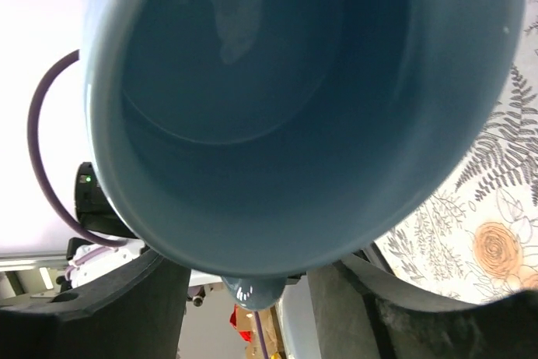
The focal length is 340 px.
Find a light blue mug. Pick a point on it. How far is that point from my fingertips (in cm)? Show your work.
Where the fingertips would meet: at (247, 232), depth ~ 14.9 cm
Light blue mug: at (286, 114), depth ~ 12.5 cm
Forward = object depth - fingertip depth = 12.5 - 14.9 = -2.4 cm
Right of the fingertips ~ 1.5 cm
Down from the fingertips ~ -4.6 cm
Straight-line distance = sqrt(forward**2 + right**2 + down**2) = sqrt((-2.4)**2 + 1.5**2 + (-4.6)**2) = 5.4 cm
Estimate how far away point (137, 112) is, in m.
0.105
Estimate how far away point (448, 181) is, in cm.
28.0
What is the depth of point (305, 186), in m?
0.106
